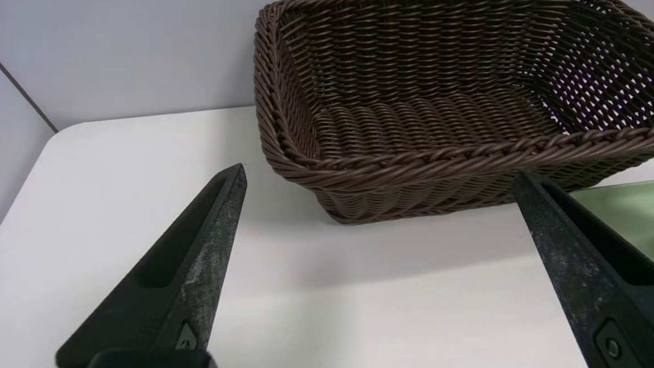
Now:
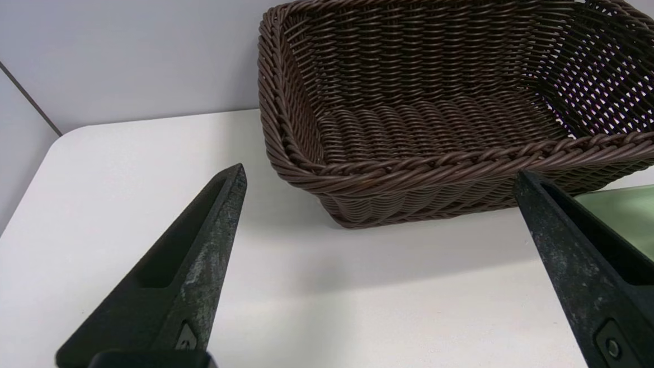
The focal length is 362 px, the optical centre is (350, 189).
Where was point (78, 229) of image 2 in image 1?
[74, 225]
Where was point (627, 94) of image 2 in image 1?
[621, 91]
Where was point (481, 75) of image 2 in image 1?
[477, 73]
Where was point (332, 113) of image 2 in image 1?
[328, 110]
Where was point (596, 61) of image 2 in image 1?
[591, 58]
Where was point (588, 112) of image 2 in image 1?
[583, 109]
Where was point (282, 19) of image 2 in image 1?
[279, 16]
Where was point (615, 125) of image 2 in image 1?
[609, 122]
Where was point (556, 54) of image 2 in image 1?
[551, 51]
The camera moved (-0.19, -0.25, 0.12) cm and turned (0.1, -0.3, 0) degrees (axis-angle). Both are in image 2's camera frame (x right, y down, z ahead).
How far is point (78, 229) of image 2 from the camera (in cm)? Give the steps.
In image 1: (74, 225)
Lens distortion: small
With the camera's turn undone = (74, 225) rotated by (-0.1, 0.3, 0) degrees = (77, 225)
Disparity in y = 225 - 229 = -4 px, too small to triangulate
Depth by eye ≈ 28.4 cm
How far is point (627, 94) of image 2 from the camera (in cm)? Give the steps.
In image 1: (621, 91)
Lens distortion: small
With the camera's turn undone = (621, 91) rotated by (-0.1, 0.3, 0) degrees = (624, 91)
Disparity in x = 624 - 627 = -3 px, too small to triangulate
Depth by eye ≈ 28.3 cm
